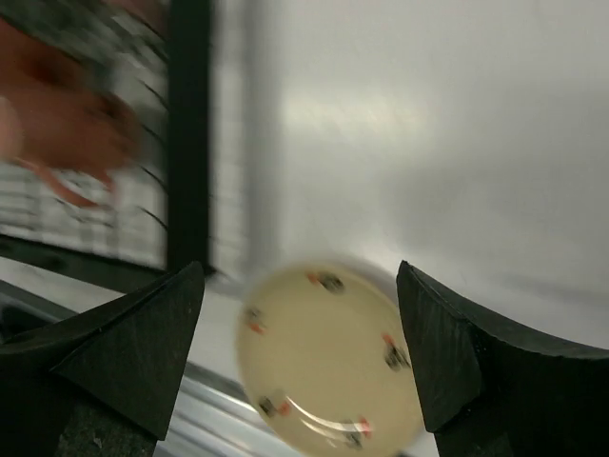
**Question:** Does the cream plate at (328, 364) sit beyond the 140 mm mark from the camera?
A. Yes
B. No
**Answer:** A

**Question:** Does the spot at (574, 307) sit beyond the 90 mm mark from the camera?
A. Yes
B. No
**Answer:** A

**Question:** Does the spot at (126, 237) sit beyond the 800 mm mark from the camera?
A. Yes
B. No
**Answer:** B

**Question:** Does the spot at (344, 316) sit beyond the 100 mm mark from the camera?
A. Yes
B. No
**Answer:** A

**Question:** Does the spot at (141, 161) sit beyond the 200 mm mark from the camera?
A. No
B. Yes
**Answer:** B

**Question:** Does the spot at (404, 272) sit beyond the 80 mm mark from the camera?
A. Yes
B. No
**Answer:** A

